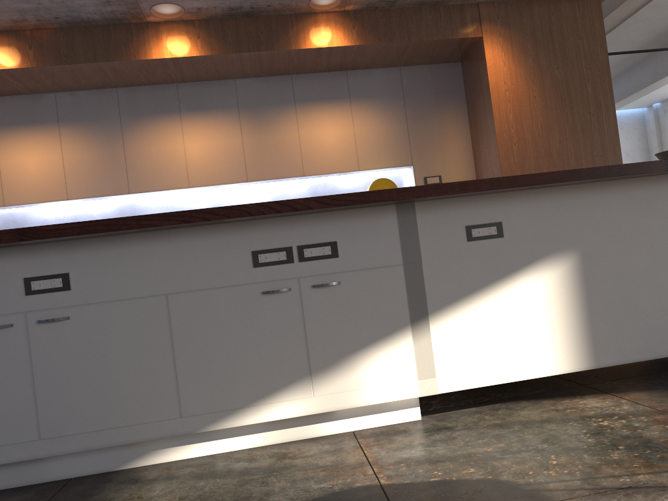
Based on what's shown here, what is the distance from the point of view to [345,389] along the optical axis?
234 centimetres

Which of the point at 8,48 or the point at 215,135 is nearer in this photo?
the point at 8,48

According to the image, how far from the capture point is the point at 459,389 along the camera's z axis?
7.90 feet

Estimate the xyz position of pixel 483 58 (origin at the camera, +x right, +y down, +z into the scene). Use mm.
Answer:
(1023, -1686, 4755)

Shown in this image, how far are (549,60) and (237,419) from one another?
13.0 feet

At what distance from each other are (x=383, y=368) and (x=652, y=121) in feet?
49.5

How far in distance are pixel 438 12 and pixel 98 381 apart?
12.6 ft

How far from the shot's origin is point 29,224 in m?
4.90

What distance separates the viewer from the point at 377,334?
7.76ft

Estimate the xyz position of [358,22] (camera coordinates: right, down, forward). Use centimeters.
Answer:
(0, -190, 457)

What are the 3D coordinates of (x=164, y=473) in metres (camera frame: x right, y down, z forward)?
(-0.72, 0.78, 2.14)

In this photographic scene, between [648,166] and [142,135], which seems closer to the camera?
[648,166]

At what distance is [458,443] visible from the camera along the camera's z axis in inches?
81.1

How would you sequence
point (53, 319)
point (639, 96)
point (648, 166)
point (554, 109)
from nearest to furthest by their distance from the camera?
point (53, 319) → point (648, 166) → point (554, 109) → point (639, 96)

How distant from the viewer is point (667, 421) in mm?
2011

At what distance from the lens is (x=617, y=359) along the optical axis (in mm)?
2513

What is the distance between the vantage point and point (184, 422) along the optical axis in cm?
225

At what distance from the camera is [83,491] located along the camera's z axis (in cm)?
205

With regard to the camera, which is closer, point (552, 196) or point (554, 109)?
point (552, 196)

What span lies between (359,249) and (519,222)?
70 centimetres

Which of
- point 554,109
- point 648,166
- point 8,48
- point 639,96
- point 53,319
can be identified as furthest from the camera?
point 639,96

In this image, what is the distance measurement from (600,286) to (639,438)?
0.81 meters

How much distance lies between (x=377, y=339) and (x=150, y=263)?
0.95 meters
